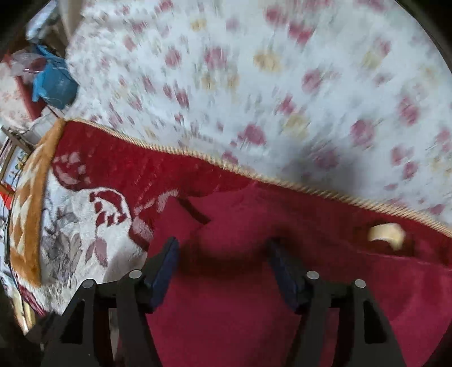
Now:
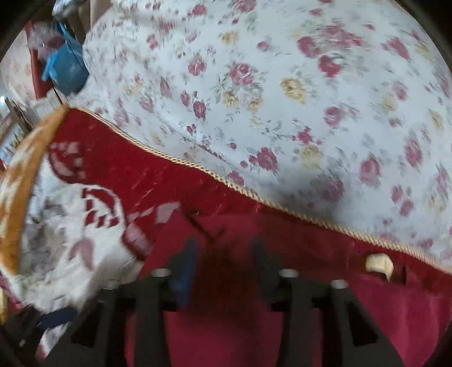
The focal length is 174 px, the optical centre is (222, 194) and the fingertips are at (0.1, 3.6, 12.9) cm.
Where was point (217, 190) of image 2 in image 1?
[212, 172]
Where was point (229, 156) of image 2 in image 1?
[218, 138]
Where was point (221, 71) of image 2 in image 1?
[195, 58]
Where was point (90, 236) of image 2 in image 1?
[102, 236]
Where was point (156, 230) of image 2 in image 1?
[156, 220]
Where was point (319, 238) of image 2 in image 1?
[320, 210]
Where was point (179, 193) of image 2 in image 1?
[177, 181]
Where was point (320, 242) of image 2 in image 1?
[320, 214]
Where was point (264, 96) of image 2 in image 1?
[240, 73]
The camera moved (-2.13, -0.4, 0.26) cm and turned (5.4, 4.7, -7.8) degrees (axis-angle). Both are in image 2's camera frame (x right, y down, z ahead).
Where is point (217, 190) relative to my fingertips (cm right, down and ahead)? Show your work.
Same point in image 1: (212, 172)
Lens distortion: small
Without the rotation = (212, 172) rotated by (-5.4, -4.7, 7.8) degrees = (200, 186)
Shift in x = 200 - 217 = -17 px
Pixels from centre = 200 - 222 = -22 px
Depth = (focal length * move right - pixels from centre * move ahead) / shift = (174 * (-2.13) - (-22) * 0.26) / (-17) = (-370.62 - (-5.72)) / (-17) = -364.9 / (-17) = 21.5 cm
Right of the camera = (x - centre x) * depth / focal length = (217 - 222) * 21.5 / 174 = -0.6 cm
Down from the camera = (y - centre y) * depth / focal length = (190 - 194) * 21.5 / 174 = -0.5 cm
Offset = (right, down, depth) - fingertips = (-0.6, -0.5, 21.5) - (0.1, 3.6, 12.9) = (-0.7, -4.1, 8.6) cm
If I closed now, would that point be between the fingertips? no
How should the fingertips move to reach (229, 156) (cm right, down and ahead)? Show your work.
Same point in image 1: (218, 138)
Lens distortion: small
Without the rotation = (218, 138) rotated by (-5.4, -4.7, 7.8) degrees = (210, 154)
Shift in x = 210 - 229 = -19 px
Pixels from centre = 210 - 222 = -12 px
Depth = (focal length * move right - pixels from centre * move ahead) / shift = (174 * (-2.13) - (-12) * 0.26) / (-19) = (-370.62 - (-3.12)) / (-19) = -367.5 / (-19) = 19.3 cm
Right of the camera = (x - centre x) * depth / focal length = (229 - 222) * 19.3 / 174 = 0.8 cm
Down from the camera = (y - centre y) * depth / focal length = (156 - 194) * 19.3 / 174 = -4.2 cm
Offset = (right, down, depth) - fingertips = (0.8, -4.2, 19.3) - (0.1, 3.6, 12.9) = (0.7, -7.8, 6.4) cm
If I closed now, would that point be between the fingertips? no
